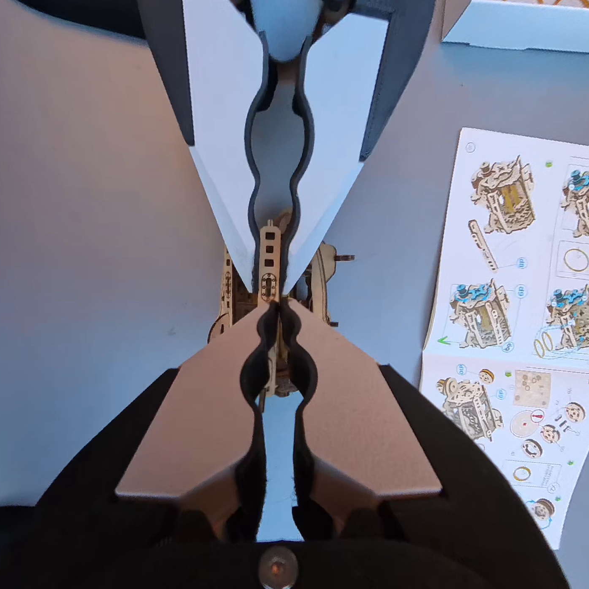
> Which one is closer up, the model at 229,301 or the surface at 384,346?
model at 229,301
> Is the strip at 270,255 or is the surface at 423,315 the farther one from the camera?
surface at 423,315
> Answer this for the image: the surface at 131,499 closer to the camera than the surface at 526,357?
yes
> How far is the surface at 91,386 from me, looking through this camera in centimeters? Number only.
23.0
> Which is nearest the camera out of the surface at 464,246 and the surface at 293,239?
surface at 293,239
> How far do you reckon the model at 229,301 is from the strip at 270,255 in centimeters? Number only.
3.2
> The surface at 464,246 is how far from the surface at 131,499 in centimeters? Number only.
24.9
